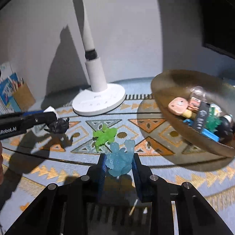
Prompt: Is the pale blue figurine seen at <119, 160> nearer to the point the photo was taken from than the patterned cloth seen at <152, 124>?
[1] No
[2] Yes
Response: [2]

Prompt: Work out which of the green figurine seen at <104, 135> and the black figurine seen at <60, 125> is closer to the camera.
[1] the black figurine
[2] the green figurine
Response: [1]

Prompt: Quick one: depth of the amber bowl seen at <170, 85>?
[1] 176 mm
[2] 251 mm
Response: [2]

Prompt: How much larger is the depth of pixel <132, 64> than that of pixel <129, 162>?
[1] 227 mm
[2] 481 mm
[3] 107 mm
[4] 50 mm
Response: [1]

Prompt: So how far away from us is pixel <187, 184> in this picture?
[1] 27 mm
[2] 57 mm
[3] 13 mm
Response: [2]

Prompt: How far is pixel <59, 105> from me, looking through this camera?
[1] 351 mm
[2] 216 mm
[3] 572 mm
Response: [1]

